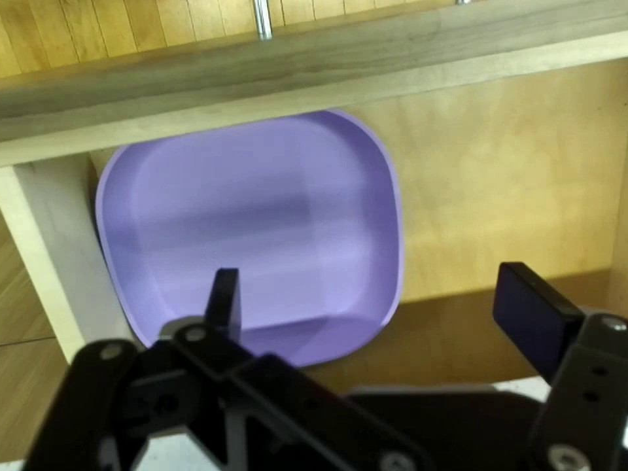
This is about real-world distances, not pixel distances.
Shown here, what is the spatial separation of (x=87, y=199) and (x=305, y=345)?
0.570 ft

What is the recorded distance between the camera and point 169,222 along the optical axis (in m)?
0.308

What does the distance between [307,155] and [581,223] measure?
19.8 cm

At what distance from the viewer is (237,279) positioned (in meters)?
0.146

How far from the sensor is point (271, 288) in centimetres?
33.6

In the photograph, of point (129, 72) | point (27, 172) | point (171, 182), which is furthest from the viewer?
point (171, 182)

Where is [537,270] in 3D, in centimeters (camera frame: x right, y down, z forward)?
(16.1, 2.5, 36.1)

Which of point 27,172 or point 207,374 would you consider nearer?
point 207,374

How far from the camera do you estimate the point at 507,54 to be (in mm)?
195

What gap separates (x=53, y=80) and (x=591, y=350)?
192 mm

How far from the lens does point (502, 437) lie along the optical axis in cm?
8.8

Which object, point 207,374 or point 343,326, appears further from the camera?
point 343,326

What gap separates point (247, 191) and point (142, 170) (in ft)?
0.218

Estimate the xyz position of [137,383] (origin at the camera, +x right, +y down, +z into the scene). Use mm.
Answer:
(-40, 33, 105)

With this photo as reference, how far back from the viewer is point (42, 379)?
12.95 inches

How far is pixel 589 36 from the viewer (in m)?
0.198

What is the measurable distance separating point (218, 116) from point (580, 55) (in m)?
0.149

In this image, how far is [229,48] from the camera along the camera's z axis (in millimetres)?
175

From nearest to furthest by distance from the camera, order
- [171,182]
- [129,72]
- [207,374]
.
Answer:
1. [207,374]
2. [129,72]
3. [171,182]

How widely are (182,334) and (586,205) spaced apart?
1.035 feet

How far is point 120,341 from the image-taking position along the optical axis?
10.9 cm

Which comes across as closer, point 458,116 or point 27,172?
point 27,172

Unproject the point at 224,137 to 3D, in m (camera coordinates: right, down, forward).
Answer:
(-0.054, -0.060, 0.288)
